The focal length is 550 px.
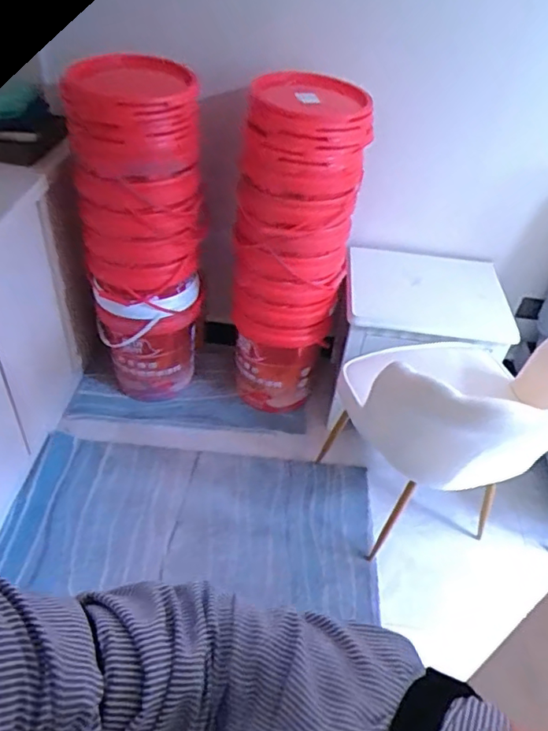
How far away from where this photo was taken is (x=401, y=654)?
0.296 m

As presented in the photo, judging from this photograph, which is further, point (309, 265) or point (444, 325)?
point (444, 325)

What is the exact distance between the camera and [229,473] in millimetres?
1673

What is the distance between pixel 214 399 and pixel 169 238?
0.597 meters

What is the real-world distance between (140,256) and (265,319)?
38.5 cm

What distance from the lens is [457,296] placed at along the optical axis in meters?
1.623

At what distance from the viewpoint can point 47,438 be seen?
1.595 metres

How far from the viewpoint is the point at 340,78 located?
1.359 meters

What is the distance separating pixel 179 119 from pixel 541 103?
84.1 cm

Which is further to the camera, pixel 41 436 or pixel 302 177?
pixel 41 436

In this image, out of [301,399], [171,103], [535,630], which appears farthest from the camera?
[301,399]

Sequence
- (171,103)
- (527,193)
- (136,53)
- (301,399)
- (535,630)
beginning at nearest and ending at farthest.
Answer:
(535,630)
(171,103)
(136,53)
(527,193)
(301,399)

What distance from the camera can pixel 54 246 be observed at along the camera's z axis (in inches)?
62.73

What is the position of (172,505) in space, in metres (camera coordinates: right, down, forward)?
(-0.298, 0.408, 1.615)

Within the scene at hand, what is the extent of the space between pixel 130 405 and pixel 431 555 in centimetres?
102.0

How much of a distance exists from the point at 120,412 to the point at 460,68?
52.17 inches

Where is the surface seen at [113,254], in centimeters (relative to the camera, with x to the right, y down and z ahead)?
(-42.8, -29.7, 147.7)

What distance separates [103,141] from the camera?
4.233ft

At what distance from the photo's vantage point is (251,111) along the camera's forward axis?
1.267 m

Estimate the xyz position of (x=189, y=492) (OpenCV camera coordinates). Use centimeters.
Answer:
(-24.8, 37.2, 162.0)

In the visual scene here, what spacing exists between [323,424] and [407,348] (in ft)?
1.330

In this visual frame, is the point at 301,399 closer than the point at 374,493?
No

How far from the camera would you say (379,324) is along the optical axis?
1514mm
